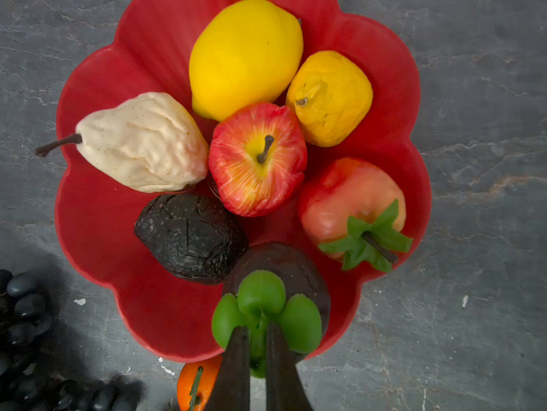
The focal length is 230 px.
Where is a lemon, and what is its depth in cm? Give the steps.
Pixel: (246, 56)
Edge pixels: (198, 37), (285, 87)
Size in the image = sqrt((285 - 198)**2 + (87 - 37)**2) = 100 px
Real size ~ 6.3 cm
Depth = focal length * real size / size in the image = 230 * 6.3 / 100 = 14.5 cm
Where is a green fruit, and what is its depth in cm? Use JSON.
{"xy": [298, 320], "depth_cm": 9.7}
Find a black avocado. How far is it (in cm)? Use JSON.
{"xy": [193, 235], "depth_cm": 14.5}
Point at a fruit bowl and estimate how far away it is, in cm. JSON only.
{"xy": [165, 305], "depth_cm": 16.4}
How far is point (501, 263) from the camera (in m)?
0.177
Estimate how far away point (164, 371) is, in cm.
19.7
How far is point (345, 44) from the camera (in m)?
0.157
